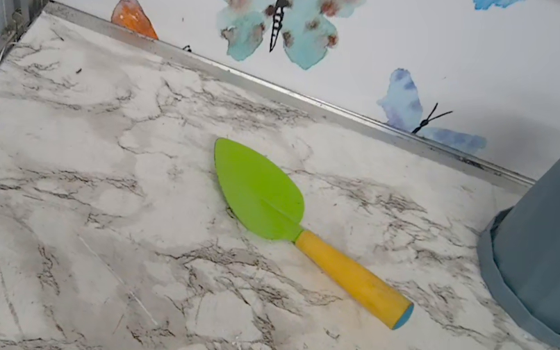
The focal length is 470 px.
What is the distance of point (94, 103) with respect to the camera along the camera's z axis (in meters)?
0.43

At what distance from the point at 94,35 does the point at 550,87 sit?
46.6cm

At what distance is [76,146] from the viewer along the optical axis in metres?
0.39

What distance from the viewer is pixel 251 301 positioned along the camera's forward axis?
1.208 feet

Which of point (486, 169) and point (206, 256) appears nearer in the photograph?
point (206, 256)

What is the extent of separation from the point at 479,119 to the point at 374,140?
0.403 feet

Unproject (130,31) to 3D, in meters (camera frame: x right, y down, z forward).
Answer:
(-0.170, -0.150, 0.522)

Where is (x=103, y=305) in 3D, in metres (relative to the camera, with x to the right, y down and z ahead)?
(-0.129, 0.090, 0.320)

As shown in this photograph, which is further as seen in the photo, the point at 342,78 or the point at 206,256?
the point at 342,78

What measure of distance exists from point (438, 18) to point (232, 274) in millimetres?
311

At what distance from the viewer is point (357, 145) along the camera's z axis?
52.4cm

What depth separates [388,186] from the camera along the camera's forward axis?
0.50 metres

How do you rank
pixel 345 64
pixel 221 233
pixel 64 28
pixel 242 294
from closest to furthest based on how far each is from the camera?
pixel 242 294
pixel 221 233
pixel 64 28
pixel 345 64

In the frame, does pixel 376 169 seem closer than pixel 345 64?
Yes

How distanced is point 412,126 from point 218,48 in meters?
0.24

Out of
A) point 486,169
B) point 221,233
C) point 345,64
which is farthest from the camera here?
point 486,169

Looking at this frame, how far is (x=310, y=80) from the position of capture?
0.56m

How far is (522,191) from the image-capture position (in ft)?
1.88

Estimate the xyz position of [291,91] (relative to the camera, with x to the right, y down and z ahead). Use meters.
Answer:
(0.008, -0.088, 0.571)

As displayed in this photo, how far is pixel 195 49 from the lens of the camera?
1.784ft

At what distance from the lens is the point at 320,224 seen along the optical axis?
0.44 metres

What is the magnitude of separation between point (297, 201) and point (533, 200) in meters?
0.19

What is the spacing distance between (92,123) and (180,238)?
5.36 inches
